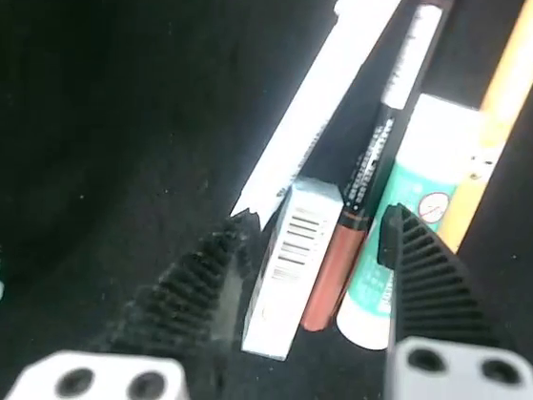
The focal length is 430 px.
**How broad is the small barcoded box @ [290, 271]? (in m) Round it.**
0.02m

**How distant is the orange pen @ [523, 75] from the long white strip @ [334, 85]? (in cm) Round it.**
6cm

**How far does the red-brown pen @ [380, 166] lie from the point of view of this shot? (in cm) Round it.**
14cm

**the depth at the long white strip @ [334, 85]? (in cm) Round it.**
13cm

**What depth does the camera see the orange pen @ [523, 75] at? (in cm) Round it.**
13cm

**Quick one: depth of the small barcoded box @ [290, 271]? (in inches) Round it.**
5in

